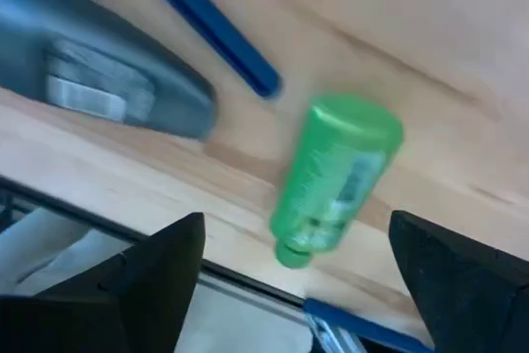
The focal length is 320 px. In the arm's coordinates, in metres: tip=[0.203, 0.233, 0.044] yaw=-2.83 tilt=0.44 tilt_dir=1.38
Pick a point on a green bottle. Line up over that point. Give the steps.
Green bottle: at (335, 175)
Where the gripper would land: (318, 167)
Error right in the picture ~ 0.007 m
Error up in the picture ~ -0.002 m
Picture right, in the arm's axes = (cos(yaw), sin(yaw)) = (cos(-2.83), sin(-2.83)) = (-0.952, -0.307)
Picture up, in the arm's axes = (-sin(yaw), cos(yaw)) = (0.307, -0.952)
Move = error right * picture right + error up * picture up = 0.007 * (-0.952, -0.307) + (-0.002) * (0.307, -0.952) = (-0.007, 0.000) m
New position = tip + move = (0.203, 0.233) + (-0.007, 0.000) = (0.196, 0.233) m
Length of the move = sqrt((-0.007)**2 + 0.000**2) = 0.007 m
Lined up already (within 0.02 m)? 0.007 < 0.02, so yes
